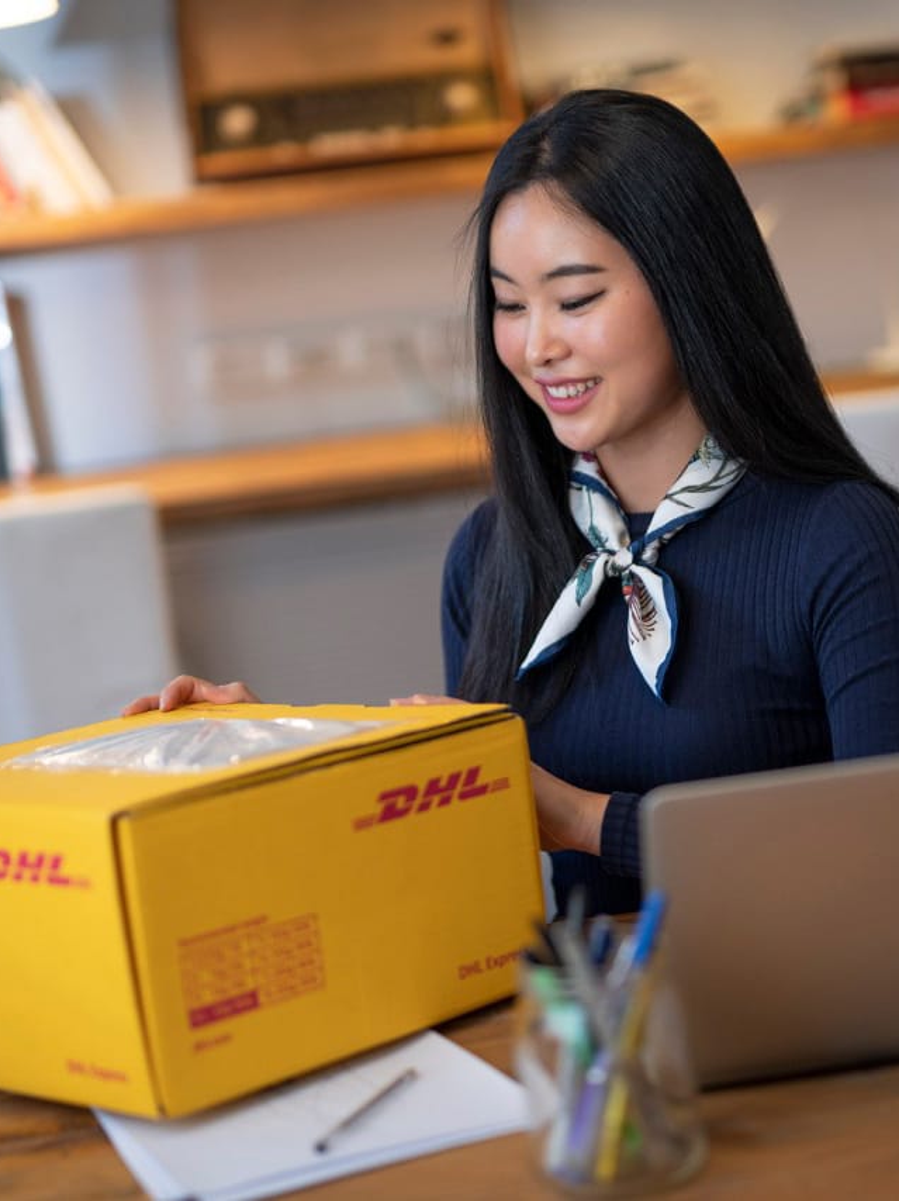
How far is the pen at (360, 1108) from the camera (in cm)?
100.0
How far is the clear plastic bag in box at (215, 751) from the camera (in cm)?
110.0
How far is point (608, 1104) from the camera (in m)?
0.863
